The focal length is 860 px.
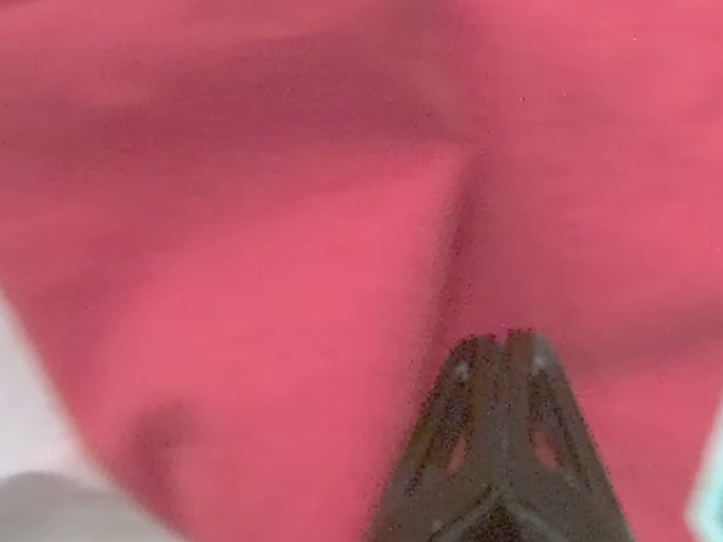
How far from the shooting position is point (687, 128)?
0.122m

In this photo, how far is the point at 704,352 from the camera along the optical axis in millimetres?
110

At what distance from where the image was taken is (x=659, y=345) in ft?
0.362

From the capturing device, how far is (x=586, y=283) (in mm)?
116
